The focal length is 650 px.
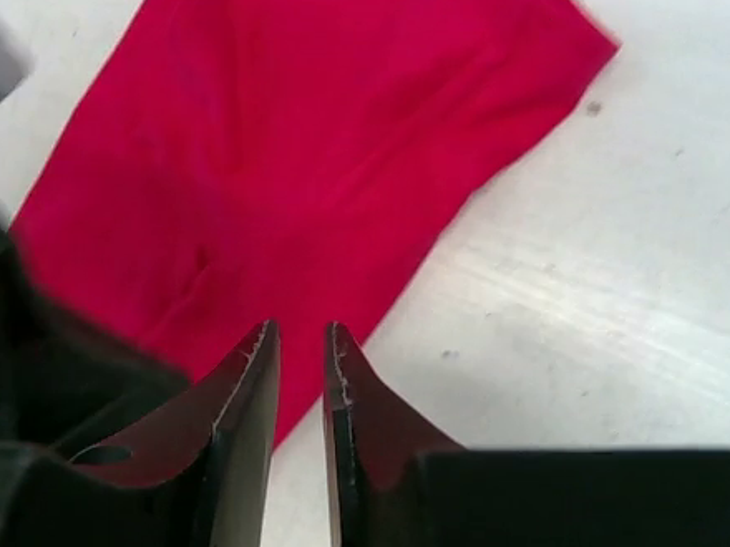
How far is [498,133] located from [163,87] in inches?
7.56

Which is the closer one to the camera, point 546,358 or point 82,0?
point 546,358

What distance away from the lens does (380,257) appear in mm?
336

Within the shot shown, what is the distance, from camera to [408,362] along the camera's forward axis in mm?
332

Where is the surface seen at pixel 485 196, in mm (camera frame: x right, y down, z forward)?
(60, -39, 331)

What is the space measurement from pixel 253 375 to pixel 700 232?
10.59 inches

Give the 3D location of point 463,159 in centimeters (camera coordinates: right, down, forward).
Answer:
(4.9, -5.7, 32.7)

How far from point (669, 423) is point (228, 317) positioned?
221 millimetres

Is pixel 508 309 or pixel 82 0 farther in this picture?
pixel 82 0

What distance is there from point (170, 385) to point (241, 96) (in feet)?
0.585

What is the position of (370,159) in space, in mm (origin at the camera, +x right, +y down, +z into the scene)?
(3, -59, 336)

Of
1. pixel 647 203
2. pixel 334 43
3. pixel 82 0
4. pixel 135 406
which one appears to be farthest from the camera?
pixel 82 0

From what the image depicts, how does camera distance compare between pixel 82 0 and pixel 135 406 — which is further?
pixel 82 0

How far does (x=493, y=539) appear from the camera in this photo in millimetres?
31

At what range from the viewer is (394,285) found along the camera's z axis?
1.099 ft

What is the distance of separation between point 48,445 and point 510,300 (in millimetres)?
215

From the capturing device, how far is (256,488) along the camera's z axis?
0.104 metres

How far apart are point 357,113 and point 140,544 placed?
30.9cm

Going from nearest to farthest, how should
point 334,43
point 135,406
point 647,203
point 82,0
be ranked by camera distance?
point 135,406
point 647,203
point 334,43
point 82,0

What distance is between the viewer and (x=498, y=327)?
324 mm

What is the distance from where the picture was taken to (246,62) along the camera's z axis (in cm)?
35.2

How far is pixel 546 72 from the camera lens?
326 millimetres

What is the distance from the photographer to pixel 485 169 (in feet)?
1.073
